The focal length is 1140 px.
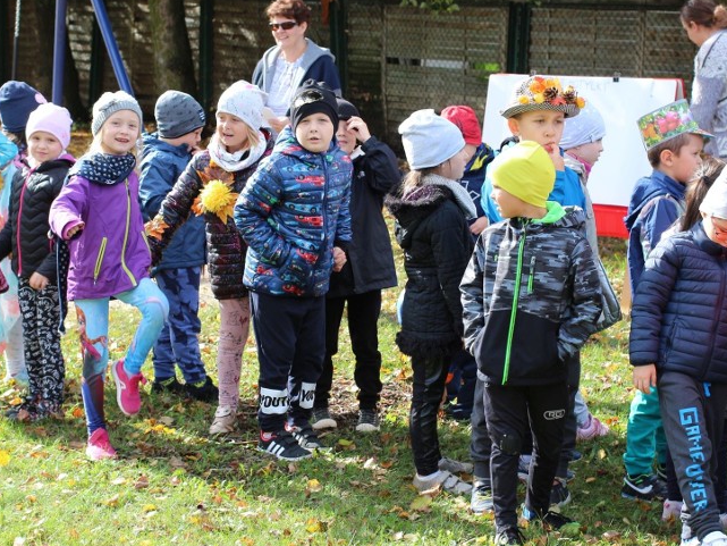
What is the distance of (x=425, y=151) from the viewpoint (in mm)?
5362

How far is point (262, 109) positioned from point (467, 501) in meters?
2.42

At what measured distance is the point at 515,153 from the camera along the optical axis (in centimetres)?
465

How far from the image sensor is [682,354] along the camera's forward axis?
15.0 feet

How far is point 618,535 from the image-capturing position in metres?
5.02

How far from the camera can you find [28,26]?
22.2 meters

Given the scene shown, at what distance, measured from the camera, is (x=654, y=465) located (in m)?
5.58

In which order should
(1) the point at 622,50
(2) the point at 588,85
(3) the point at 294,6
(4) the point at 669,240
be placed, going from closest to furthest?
1. (4) the point at 669,240
2. (3) the point at 294,6
3. (2) the point at 588,85
4. (1) the point at 622,50

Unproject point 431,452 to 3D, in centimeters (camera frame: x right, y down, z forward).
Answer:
(33, 88, 557)

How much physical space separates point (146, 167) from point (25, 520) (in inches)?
92.0

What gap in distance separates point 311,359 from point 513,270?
5.70 ft

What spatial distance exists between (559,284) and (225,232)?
2253 millimetres

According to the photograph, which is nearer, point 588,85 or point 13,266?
point 13,266

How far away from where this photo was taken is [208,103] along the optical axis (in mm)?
19646

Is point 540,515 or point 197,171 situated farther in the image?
point 197,171

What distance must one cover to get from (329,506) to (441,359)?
0.88 m

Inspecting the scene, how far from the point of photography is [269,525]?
5165mm

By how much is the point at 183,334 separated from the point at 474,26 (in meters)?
11.0

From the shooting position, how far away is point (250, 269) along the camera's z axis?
5.80 metres

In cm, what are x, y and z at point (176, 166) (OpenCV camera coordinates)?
(-111, -63, 678)

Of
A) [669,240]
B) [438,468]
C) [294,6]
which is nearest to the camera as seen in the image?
[669,240]

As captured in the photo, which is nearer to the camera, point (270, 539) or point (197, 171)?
point (270, 539)

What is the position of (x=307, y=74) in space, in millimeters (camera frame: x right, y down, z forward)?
(-373, -1332, 7663)
